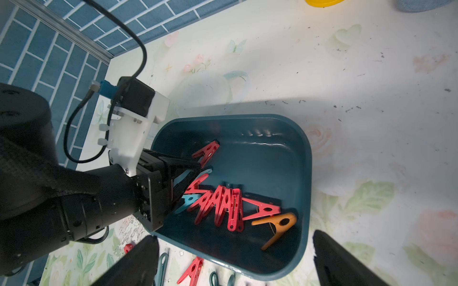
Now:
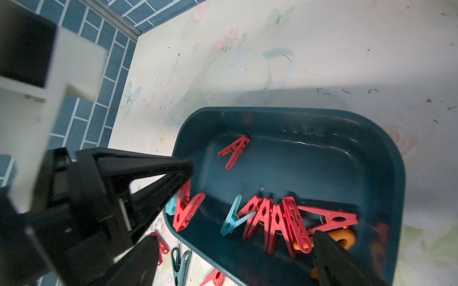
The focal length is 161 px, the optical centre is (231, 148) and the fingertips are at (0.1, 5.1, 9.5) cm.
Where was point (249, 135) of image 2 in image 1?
[218, 141]
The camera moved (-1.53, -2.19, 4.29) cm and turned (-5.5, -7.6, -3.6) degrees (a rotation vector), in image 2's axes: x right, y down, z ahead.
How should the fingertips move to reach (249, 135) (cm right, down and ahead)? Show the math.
In image 1: (218, 141)
Lens distortion: small
Without the rotation = (218, 141) rotated by (5.5, 7.6, 3.6) degrees = (240, 125)
Disparity in y = 125 − 135 = -10 px
Pixels from centre = 125 − 148 = -23 px
Depth = (focal length × move down − pixels from centre × move ahead) ÷ disparity = (161 × (-2.19) − (-23) × 4.29) ÷ (-10) = (-352.59 − (-98.67)) ÷ (-10) = -253.92 ÷ (-10) = 25.4 cm
Right of the camera ≈ 3.0 cm
Down from the camera ≈ -1.8 cm
Offset = (right, down, depth) − fingertips = (3.0, -1.8, 25.4) − (0.1, 5.1, 9.5) = (2.9, -6.9, 15.9) cm
Is that point where the fingertips would close? no
